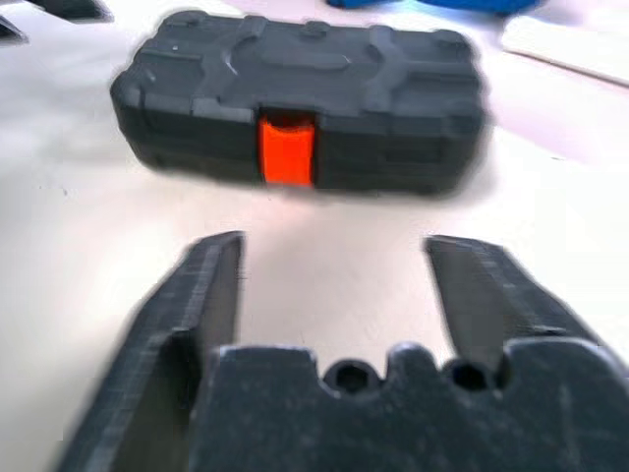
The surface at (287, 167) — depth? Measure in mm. Roughly 210 mm.
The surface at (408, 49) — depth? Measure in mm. Roughly 234 mm.
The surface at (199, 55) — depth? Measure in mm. Roughly 227 mm.
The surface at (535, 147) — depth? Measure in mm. Roughly 263 mm.
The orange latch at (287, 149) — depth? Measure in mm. Roughly 203 mm.
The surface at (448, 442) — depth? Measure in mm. Roughly 48 mm.
